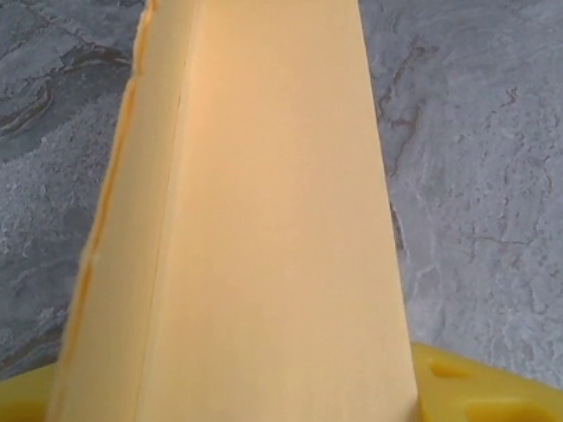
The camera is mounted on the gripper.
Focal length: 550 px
fingertips → the box at pixel [257, 224]: 28 mm
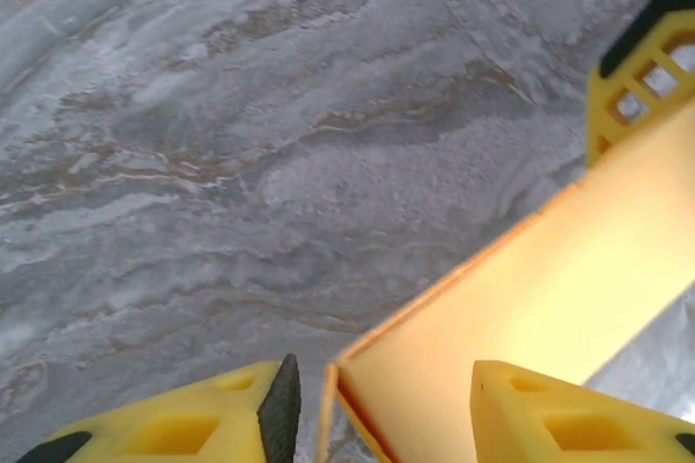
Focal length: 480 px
fingertips → the box at pixel [564, 281]: 58 mm
